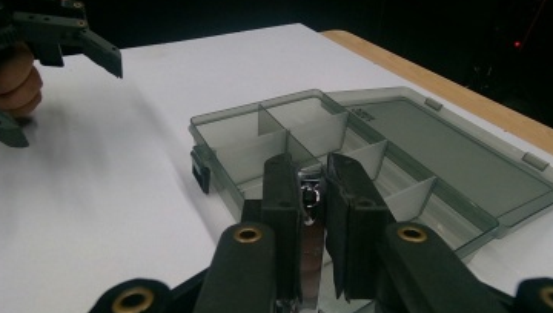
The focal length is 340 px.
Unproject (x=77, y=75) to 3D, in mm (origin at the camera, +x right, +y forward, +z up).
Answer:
(-247, 417, 100)

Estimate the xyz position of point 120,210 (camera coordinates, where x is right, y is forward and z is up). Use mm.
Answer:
(-117, 250, -41)

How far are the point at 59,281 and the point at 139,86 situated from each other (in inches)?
10.13

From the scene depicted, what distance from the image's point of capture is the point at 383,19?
60.12 inches

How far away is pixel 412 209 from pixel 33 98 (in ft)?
1.092

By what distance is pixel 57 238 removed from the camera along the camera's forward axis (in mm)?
228

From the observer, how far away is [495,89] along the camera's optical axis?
1715 millimetres

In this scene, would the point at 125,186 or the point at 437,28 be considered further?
the point at 437,28

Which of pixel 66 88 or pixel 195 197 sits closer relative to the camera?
pixel 195 197

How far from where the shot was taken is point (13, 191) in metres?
0.261

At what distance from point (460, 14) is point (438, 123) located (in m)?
1.267

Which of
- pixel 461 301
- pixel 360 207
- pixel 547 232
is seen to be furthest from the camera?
pixel 547 232

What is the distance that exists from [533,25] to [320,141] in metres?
1.913

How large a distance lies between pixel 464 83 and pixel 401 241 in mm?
1677

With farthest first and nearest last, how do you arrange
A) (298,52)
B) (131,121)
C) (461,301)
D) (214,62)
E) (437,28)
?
(437,28)
(298,52)
(214,62)
(131,121)
(461,301)

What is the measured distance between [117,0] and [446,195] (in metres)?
0.698

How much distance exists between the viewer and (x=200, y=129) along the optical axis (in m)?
0.280

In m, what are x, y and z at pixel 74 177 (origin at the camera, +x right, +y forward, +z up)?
(-0.167, 0.277, -0.017)

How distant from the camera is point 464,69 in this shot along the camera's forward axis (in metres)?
1.427

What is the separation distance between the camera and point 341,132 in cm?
30.5

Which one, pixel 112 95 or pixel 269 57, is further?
pixel 269 57

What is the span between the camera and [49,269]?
210 mm

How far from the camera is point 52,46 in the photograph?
0.271 m
